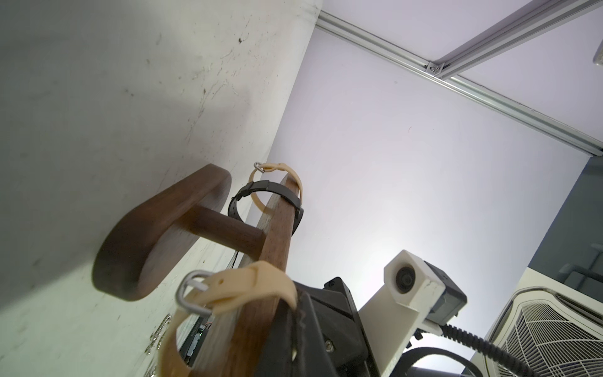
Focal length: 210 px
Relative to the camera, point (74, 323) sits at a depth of 10.0 cm.
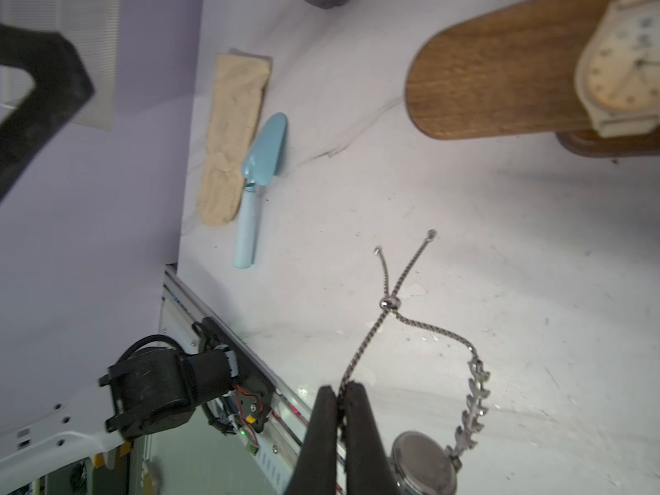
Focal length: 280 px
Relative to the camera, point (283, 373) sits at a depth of 35.7 cm.
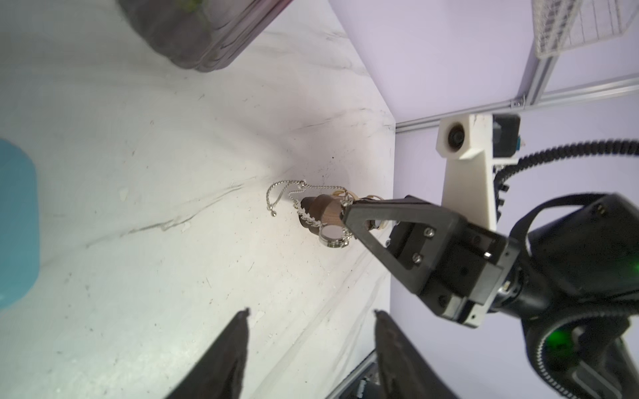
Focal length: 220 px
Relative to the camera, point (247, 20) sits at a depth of 16.9 cm.
